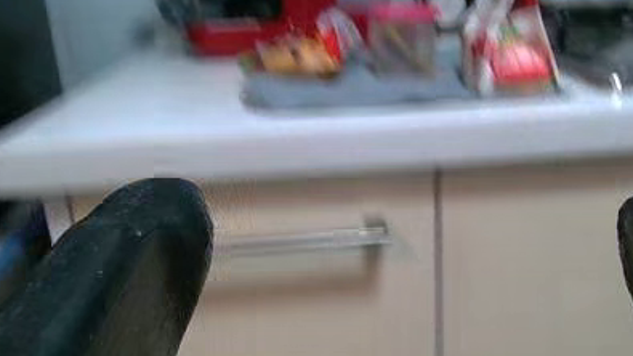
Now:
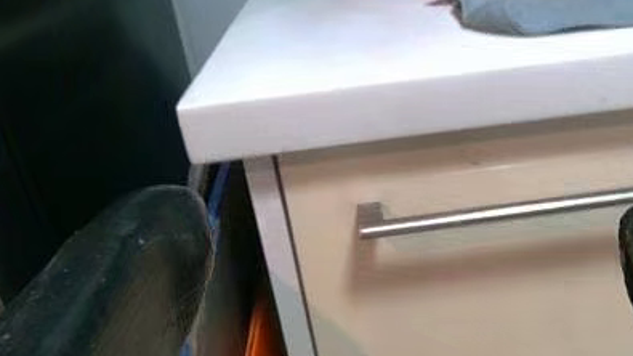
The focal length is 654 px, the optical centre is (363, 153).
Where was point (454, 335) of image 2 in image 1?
[218, 353]
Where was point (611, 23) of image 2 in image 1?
[341, 106]
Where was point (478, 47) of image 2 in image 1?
[237, 116]
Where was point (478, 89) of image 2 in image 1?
[221, 147]
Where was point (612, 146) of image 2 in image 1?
[335, 200]
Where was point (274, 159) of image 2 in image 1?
[63, 193]
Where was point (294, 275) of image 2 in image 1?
hidden
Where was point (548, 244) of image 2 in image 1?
[291, 277]
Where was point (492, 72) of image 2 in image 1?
[232, 136]
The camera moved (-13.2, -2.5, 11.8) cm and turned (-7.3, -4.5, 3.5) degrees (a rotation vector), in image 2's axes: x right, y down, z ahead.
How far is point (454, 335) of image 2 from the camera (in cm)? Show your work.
Same point in image 1: (218, 353)
Lens distortion: small
Without the rotation = (218, 353) rotated by (7.3, 4.5, -3.5) degrees = (284, 269)
Parallax in x = 284 - 454 = -170 px
Pixels from centre = 284 - 363 = -79 px
Depth = (focal length * move right - pixels from centre * move ahead) / parallax = (654 * (-13.2) - (-79) * 11.8) / (-170) = (-8632.8 - (-932.2)) / (-170) = -7700.6 / (-170) = 45.3 cm
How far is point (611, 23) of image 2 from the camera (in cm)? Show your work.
Same point in image 1: (341, 106)
Lens distortion: small
Without the rotation = (341, 106) rotated by (7.3, 4.5, -3.5) degrees = (387, 21)
Parallax in x = 387 - 611 = -224 px
Pixels from centre = 387 - 363 = 24 px
Depth = (focal length * move right - pixels from centre * move ahead) / parallax = (654 * (-13.2) - 24 * 11.8) / (-224) = (-8632.8 - 283.2) / (-224) = -8916 / (-224) = 39.8 cm
